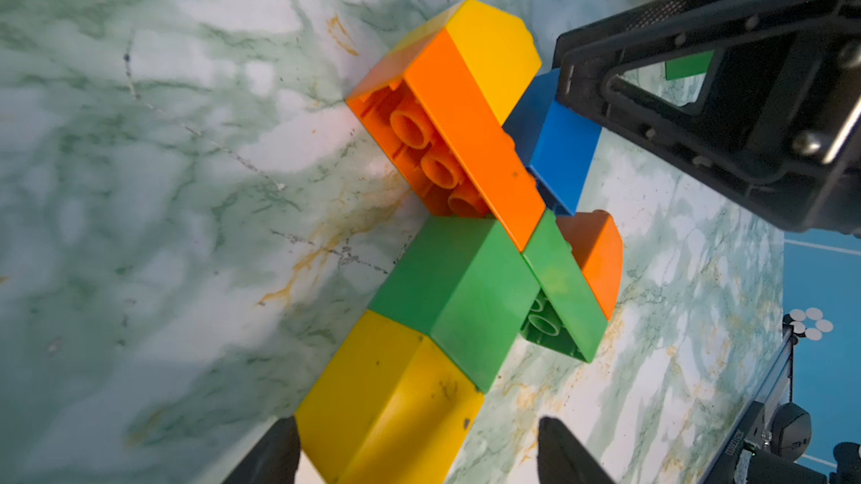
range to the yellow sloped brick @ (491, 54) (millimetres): 111
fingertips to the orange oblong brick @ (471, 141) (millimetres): 17 to the right, 60 up and 43 forward
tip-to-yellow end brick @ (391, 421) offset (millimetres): 5 to the left, 5 up and 1 forward
